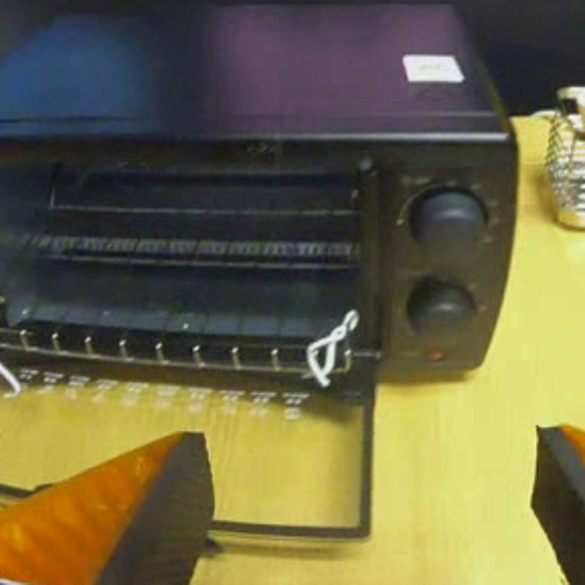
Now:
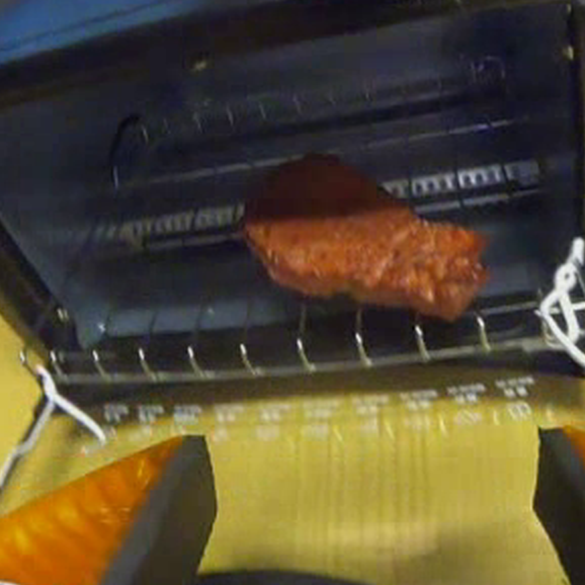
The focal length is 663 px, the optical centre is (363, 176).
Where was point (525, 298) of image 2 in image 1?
[306, 341]
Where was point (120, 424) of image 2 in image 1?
[31, 382]
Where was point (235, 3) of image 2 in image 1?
[152, 133]
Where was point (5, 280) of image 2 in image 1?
out of view
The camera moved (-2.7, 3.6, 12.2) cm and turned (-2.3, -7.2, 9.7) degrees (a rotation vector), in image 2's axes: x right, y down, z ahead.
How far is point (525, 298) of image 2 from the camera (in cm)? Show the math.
Same point in image 1: (306, 341)
Lens distortion: too large to triangulate
Depth ~ 23.8 cm
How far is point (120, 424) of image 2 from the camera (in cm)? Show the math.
Same point in image 1: (31, 382)
Lens distortion: too large to triangulate
Depth ~ 27.6 cm
